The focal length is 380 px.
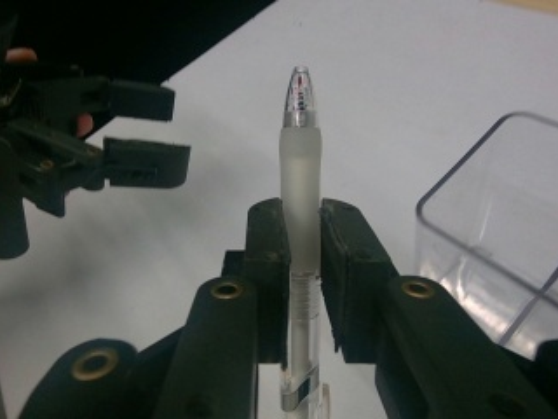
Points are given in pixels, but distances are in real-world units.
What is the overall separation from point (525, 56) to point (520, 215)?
146 millimetres

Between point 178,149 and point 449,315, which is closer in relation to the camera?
point 449,315

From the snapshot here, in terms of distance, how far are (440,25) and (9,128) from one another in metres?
0.34

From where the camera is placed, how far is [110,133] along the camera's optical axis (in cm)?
38.2

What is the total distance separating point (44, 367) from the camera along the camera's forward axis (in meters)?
0.25

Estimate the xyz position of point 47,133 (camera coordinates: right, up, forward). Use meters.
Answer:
(-0.109, 0.036, 0.174)

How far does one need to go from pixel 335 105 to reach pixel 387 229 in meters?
0.13

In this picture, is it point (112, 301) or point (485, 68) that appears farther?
point (485, 68)

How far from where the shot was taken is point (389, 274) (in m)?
0.08

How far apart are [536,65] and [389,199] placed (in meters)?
0.16

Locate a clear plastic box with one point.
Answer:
[527, 227]

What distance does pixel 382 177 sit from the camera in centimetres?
26.8

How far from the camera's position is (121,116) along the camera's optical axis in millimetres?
255

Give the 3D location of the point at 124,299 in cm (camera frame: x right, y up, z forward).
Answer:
(-11.0, -6.4, 26.7)

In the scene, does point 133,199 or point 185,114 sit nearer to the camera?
point 133,199

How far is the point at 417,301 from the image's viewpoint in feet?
0.22

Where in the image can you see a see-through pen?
[300, 175]

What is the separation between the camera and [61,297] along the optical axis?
28.2 centimetres

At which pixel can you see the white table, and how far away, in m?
[387,79], 0.321 m

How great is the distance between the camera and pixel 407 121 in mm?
290
